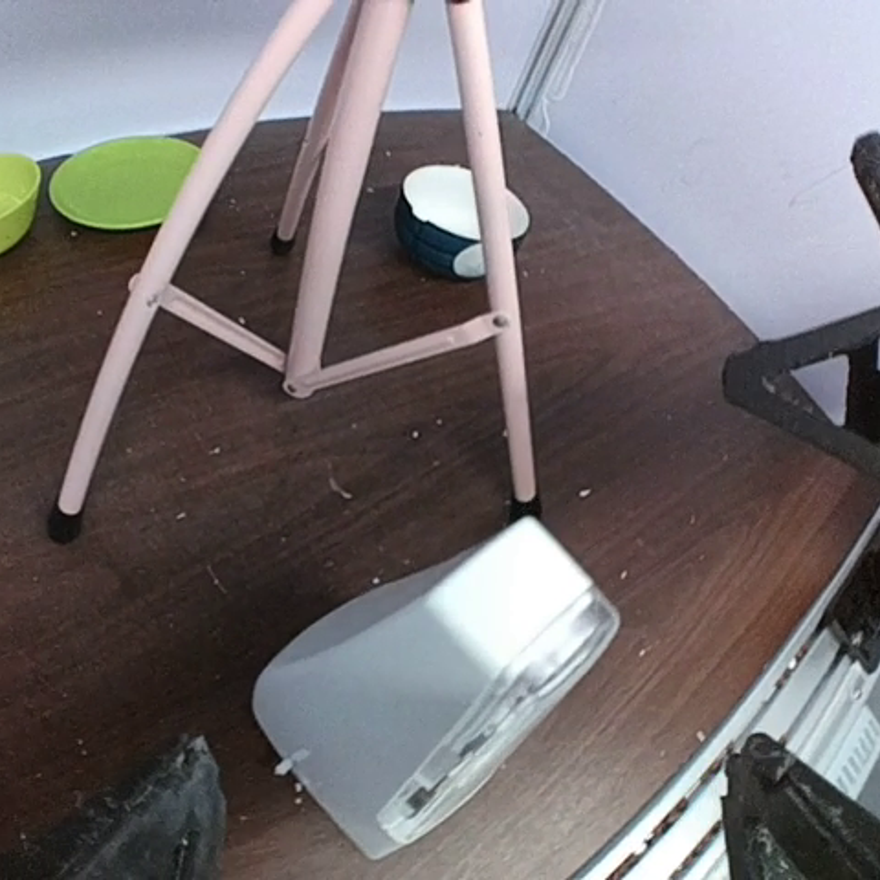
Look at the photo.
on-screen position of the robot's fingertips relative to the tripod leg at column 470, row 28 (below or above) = below
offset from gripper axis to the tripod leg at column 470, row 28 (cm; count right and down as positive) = (0, -15)
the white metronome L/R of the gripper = left
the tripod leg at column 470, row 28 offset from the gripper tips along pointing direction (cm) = 17
